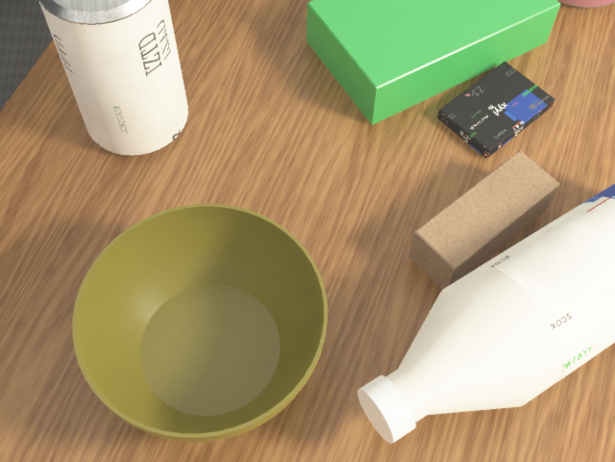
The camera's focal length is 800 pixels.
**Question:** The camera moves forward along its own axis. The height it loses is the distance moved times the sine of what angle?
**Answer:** 60°

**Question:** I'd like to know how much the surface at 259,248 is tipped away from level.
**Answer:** 65°

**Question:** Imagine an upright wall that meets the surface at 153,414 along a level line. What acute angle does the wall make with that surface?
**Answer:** 36°

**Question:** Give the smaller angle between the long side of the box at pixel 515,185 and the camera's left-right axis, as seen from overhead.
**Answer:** 40°

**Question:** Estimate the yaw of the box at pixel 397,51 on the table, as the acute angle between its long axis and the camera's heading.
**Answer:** 59°

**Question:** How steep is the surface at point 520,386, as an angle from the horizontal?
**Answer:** 65°

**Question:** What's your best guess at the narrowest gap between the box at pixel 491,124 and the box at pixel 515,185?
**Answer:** 1.9 cm

